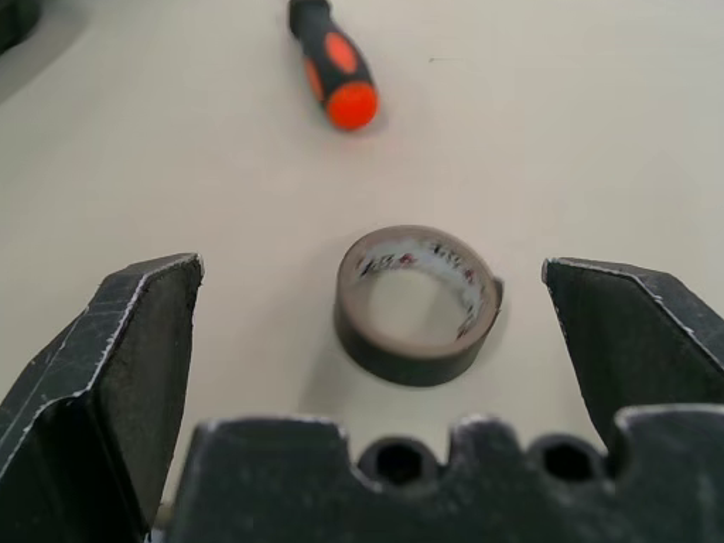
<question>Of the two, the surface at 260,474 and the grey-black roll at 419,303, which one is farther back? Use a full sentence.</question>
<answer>Looking at the surface at 260,474 and the grey-black roll at 419,303, the one further back is the grey-black roll at 419,303.</answer>
